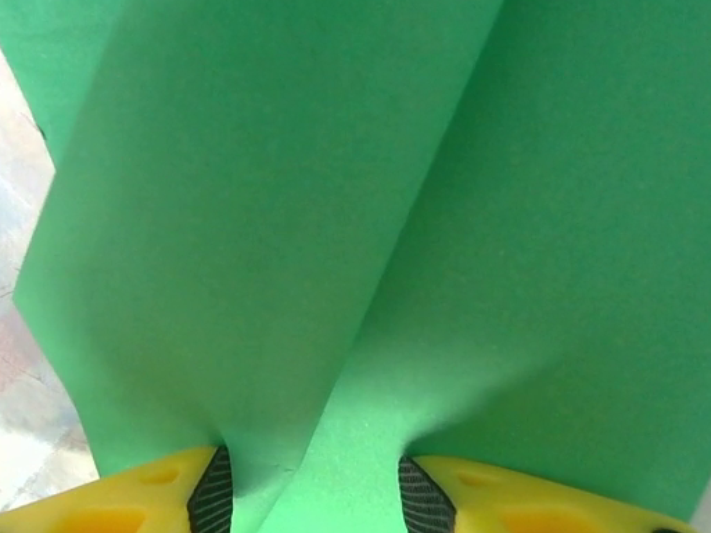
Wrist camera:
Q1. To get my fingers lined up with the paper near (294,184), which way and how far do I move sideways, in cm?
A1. 0.4 cm left

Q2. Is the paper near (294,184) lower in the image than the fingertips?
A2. no

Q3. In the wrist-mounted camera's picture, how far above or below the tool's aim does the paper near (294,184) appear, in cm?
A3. 5.3 cm up

